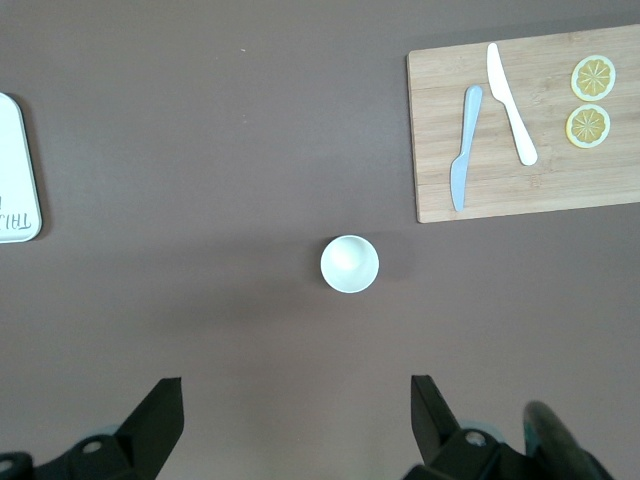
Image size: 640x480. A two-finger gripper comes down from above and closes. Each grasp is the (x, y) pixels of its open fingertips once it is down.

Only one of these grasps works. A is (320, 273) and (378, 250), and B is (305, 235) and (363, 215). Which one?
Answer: A

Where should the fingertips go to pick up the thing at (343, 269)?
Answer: [[321, 281], [382, 259]]

